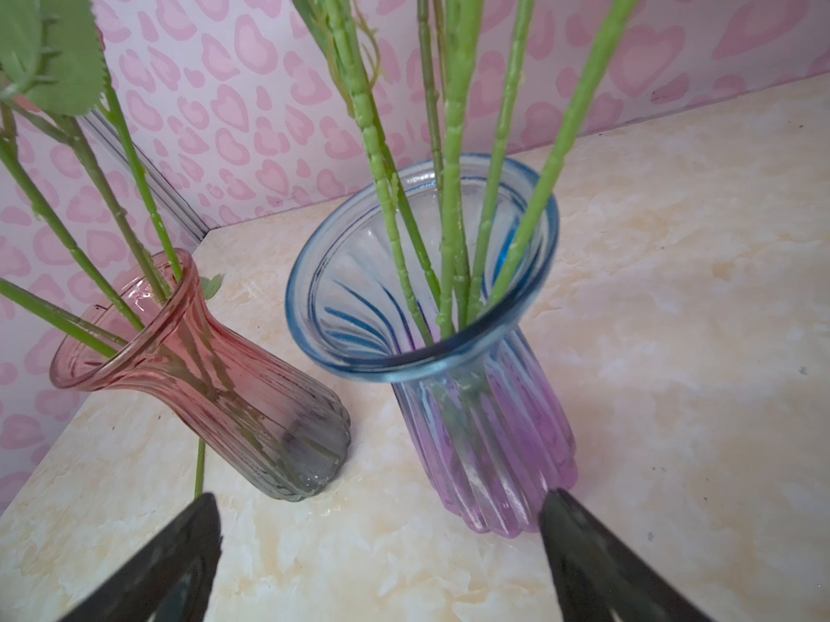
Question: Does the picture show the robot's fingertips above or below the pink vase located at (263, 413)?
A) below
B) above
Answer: A

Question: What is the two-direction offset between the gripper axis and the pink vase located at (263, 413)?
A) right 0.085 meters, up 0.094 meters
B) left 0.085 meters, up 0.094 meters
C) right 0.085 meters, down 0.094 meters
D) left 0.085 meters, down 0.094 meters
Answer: D

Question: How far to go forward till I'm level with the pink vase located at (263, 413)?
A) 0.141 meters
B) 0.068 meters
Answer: A

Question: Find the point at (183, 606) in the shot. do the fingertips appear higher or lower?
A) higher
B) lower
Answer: A

